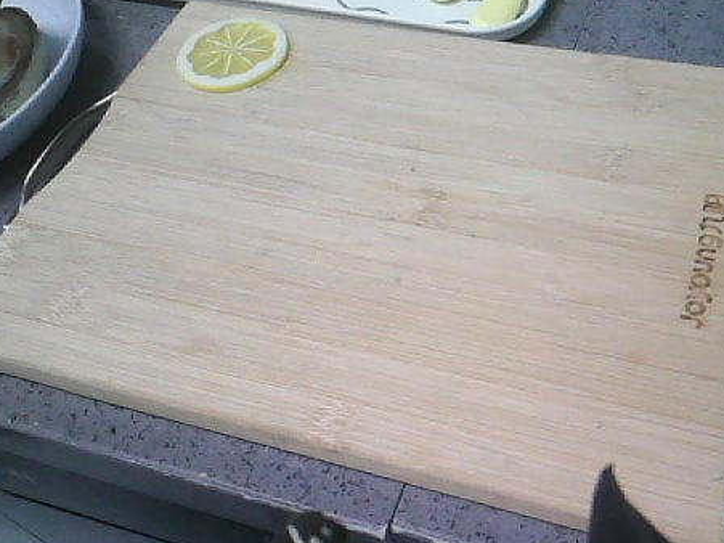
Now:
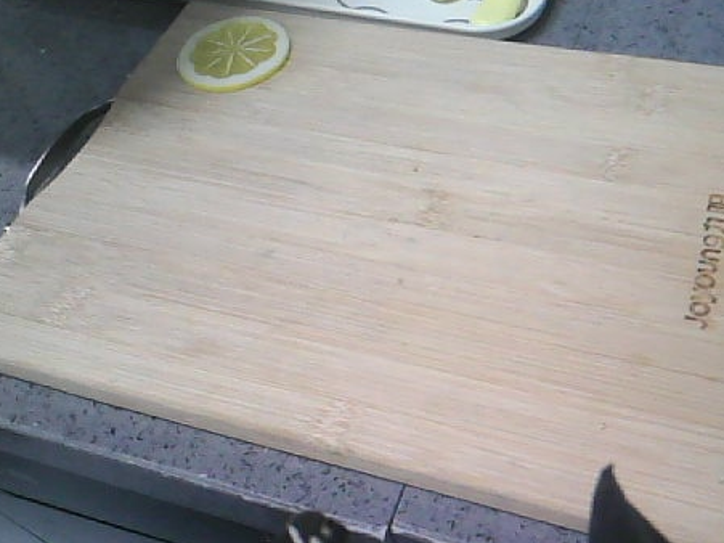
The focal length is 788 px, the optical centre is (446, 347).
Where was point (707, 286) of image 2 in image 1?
[702, 286]
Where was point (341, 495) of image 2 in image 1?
[341, 494]
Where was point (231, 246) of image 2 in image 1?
[230, 246]
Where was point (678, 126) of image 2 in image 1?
[676, 126]
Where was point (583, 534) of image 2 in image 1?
[582, 532]
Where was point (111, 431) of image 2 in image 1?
[112, 430]
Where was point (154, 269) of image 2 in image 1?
[153, 268]
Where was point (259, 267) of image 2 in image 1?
[258, 266]
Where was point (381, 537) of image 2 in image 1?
[381, 536]
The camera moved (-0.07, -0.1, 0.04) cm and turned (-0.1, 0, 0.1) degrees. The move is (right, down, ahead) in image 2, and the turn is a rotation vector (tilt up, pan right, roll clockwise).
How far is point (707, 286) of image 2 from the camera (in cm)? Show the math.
Match in image 1: (702, 286)
Lens distortion: small
Corrected for the turn = (702, 286) rotated by (0.1, 0, -0.1) degrees = (702, 284)
Disparity in x = 702 - 707 = -5 px, too small to triangulate
Depth ≈ 31.1 cm
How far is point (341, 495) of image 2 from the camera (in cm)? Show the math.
Match in image 1: (341, 494)
Lens distortion: small
Corrected for the turn = (341, 494) rotated by (0.1, 0, -0.1) degrees = (341, 493)
Disparity in y = 493 - 495 = -2 px, too small to triangulate
Depth ≈ 29.1 cm
